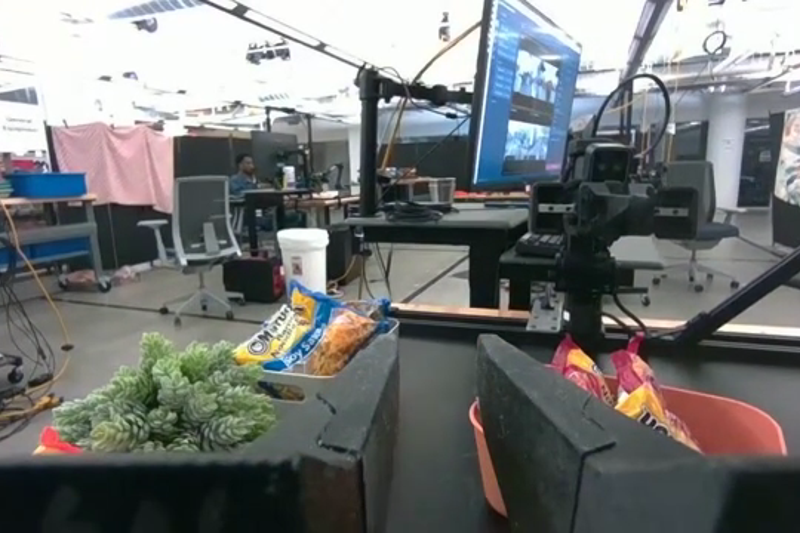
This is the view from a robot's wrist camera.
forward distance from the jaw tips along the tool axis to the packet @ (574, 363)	24.4 centimeters.
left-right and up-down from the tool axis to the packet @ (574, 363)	13.4 centimeters to the right, then 14.8 centimeters down.
